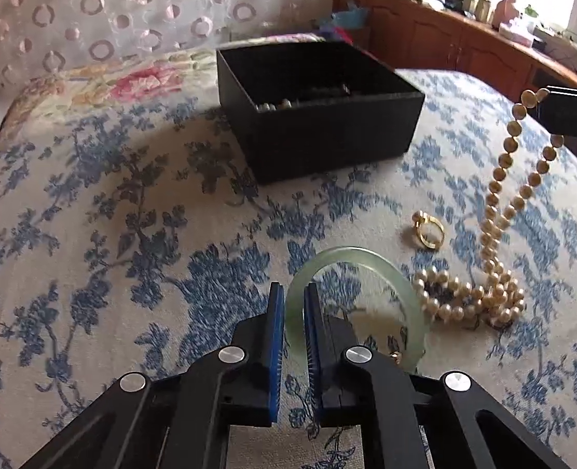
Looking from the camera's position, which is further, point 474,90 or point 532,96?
point 474,90

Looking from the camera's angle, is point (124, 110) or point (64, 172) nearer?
point (64, 172)

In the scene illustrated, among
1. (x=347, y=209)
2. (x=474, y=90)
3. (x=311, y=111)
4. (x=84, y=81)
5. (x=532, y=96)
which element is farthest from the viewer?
(x=84, y=81)

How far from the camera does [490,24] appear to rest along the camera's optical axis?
1.13m

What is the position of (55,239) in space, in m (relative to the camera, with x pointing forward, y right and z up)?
(0.173, -0.157, -0.006)

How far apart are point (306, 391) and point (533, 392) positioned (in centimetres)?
12.7

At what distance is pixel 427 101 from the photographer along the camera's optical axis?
1.035 feet

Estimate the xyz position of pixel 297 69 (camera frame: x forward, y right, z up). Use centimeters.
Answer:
(27.0, 0.8, 15.3)

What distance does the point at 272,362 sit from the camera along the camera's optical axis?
82 millimetres

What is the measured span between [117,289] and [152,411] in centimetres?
11.0

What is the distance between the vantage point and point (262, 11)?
1691mm

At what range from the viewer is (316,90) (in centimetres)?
28.4

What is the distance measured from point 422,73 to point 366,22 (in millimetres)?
1624

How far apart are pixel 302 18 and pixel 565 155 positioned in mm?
2069

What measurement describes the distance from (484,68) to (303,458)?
1.53 metres

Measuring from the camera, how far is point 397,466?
46mm

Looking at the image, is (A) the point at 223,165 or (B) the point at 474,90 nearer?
(A) the point at 223,165

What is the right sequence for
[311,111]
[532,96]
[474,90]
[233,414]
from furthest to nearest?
[474,90], [311,111], [532,96], [233,414]

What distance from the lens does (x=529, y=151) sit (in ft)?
0.89

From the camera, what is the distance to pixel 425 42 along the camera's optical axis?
51.47 inches

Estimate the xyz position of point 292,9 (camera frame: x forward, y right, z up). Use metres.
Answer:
(1.734, 0.019, 1.483)

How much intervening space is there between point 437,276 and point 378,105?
114 millimetres

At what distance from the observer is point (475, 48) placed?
1.07 meters
